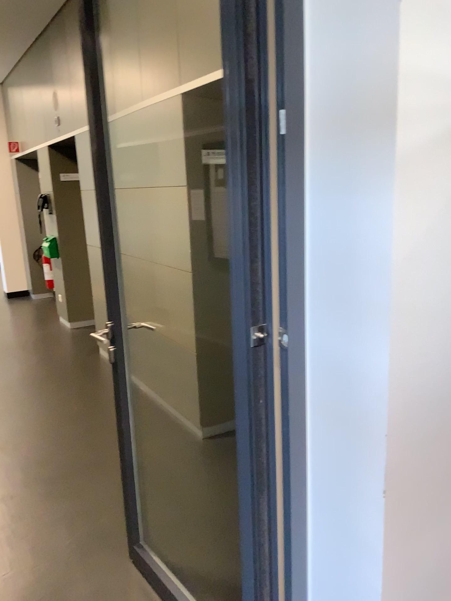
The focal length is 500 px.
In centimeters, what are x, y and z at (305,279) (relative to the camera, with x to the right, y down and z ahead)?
(19, -3, 115)

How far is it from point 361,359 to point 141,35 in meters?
2.56

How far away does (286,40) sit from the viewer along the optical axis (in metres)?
1.07

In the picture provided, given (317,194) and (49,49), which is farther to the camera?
(49,49)

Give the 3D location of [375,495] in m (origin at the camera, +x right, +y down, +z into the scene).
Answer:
(0.33, 0.44, 1.09)

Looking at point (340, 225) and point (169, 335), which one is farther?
point (169, 335)

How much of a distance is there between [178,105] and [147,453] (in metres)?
2.10

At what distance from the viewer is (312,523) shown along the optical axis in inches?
51.0

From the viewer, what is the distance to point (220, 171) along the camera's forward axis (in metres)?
2.78

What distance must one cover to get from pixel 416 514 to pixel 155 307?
8.70 feet

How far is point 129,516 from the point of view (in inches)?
89.5

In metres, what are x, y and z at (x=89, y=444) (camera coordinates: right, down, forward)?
(-0.87, 0.96, 3.20)

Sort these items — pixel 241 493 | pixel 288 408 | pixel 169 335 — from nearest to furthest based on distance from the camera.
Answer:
pixel 288 408, pixel 241 493, pixel 169 335

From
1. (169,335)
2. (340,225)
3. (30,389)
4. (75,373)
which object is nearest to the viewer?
(340,225)

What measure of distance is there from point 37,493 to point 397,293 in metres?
2.42

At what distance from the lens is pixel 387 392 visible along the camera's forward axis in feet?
3.32

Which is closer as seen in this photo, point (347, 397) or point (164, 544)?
point (347, 397)

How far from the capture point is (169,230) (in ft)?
10.6

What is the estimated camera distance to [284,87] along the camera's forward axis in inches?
43.1

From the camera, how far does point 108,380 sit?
4.24 m

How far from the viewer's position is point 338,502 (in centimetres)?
121

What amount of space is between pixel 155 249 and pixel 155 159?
1.95 ft

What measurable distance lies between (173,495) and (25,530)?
0.73 metres
